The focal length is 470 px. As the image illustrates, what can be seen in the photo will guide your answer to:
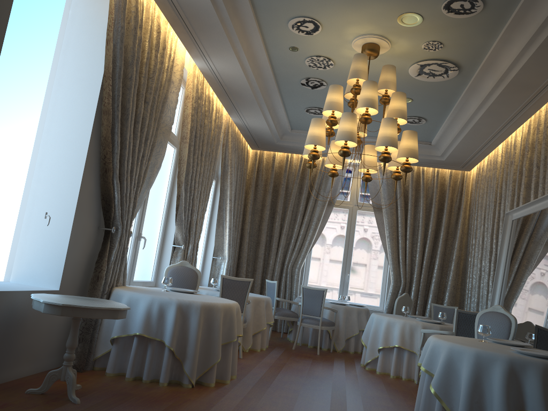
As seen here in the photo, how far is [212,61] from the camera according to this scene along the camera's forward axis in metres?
6.76

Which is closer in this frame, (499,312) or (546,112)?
(499,312)

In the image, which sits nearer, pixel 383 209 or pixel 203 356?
pixel 203 356

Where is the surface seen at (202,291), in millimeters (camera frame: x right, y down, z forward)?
(-1124, 1349, 7408)

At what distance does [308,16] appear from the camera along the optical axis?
18.8 ft

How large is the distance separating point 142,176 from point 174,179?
6.58 feet

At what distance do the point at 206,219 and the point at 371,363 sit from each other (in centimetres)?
448

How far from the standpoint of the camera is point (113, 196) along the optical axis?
5.07 m

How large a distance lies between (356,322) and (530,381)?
16.9 feet

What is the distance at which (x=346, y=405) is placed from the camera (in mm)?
4828

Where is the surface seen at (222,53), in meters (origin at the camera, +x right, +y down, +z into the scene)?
(-0.70, -2.07, 6.45)

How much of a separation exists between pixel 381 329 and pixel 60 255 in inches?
184

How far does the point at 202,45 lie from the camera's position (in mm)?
6308

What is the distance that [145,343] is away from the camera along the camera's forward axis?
4.74 metres

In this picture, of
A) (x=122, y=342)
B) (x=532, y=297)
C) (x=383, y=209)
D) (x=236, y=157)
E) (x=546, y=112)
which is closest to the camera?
(x=122, y=342)

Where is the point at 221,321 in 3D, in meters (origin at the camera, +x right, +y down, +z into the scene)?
(-0.55, 1.21, 4.97)

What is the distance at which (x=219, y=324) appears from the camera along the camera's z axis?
16.2ft

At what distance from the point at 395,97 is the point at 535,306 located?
2.98 metres

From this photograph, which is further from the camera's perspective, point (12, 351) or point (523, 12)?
point (523, 12)

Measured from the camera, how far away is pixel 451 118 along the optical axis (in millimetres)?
8140

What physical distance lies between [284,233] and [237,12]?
5.85 m

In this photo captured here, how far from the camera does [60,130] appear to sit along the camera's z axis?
487 cm

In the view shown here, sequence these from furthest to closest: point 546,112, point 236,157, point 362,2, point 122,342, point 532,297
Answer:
point 236,157
point 546,112
point 532,297
point 362,2
point 122,342
